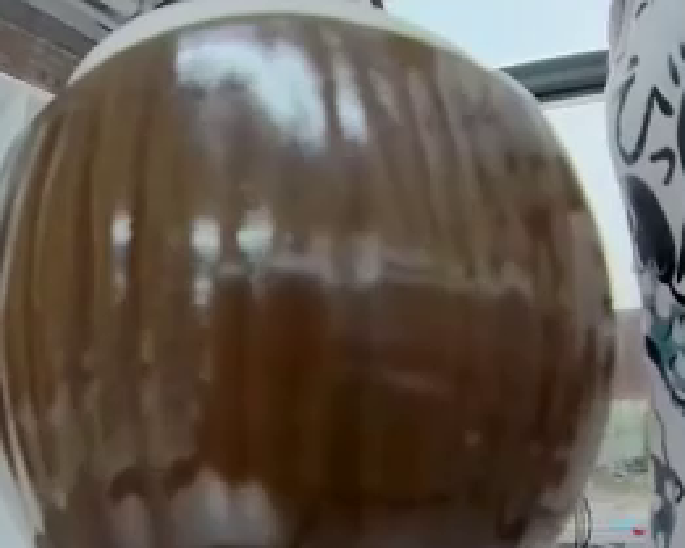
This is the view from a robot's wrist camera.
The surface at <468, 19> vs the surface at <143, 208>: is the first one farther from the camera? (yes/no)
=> Yes
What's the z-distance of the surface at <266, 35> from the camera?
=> It's 0.052m away.
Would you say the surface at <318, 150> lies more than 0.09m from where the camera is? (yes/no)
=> No
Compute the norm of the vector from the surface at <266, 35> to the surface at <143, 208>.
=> roughly 0.031m
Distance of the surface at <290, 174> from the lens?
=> I'd say 0.047m.
